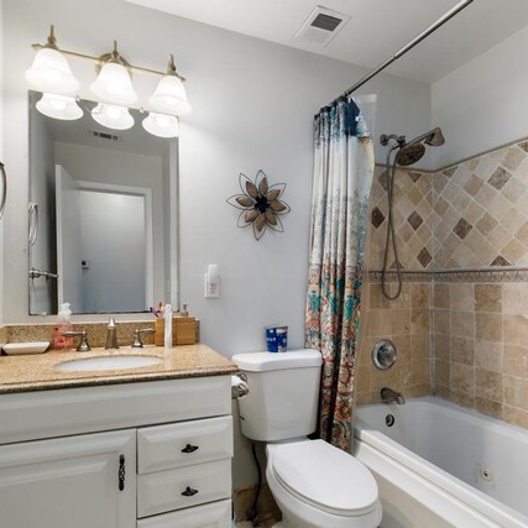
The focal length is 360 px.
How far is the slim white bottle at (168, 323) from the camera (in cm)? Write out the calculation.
Edges: (168, 303), (168, 348)
Actual size ≈ 20.0 cm
Size in pixels = 348 - 303 = 45 px
Distance = focal length * actual size / size in pixels = 360 * 20.0 / 45 = 160.0 cm
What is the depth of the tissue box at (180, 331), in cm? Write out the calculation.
Edges: (154, 332), (199, 330)
Actual size ≈ 20.9 cm
Size in pixels = sqrt((199 - 154)^2 + (332 - 330)^2) = 45 px
Distance = focal length * actual size / size in pixels = 360 * 20.9 / 45 = 167.2 cm
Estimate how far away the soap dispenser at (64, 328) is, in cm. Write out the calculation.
Edges: (63, 302), (63, 349)
Actual size ≈ 20.1 cm
Size in pixels = 349 - 302 = 47 px
Distance = focal length * actual size / size in pixels = 360 * 20.1 / 47 = 154.0 cm
